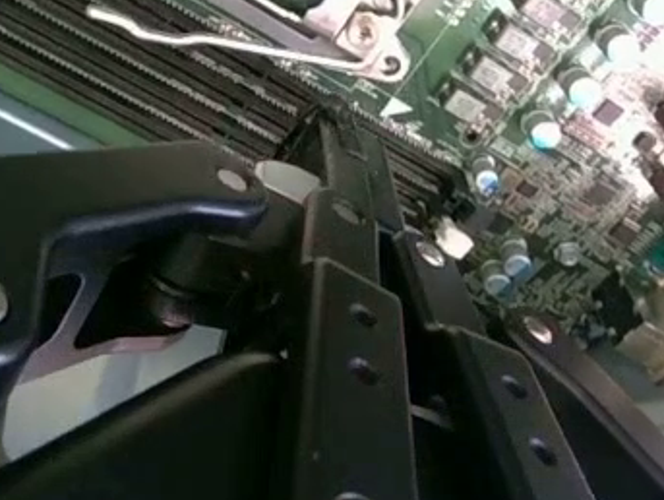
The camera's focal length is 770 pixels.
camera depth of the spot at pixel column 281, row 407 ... 8.3 cm
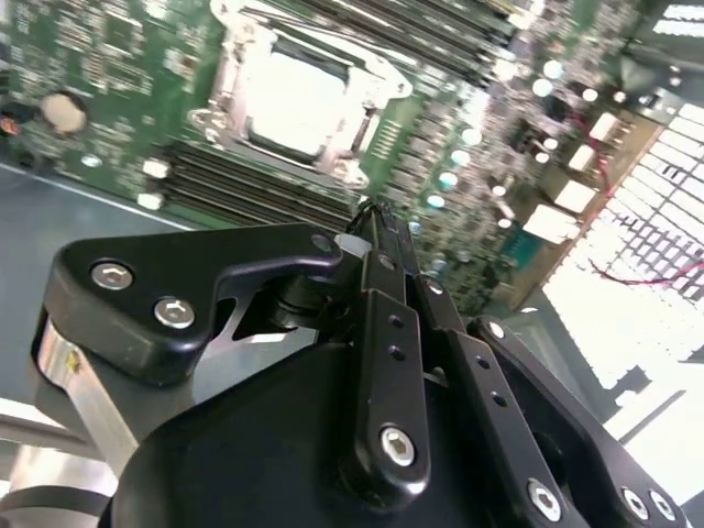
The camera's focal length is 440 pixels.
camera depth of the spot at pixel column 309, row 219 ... 26.7 cm
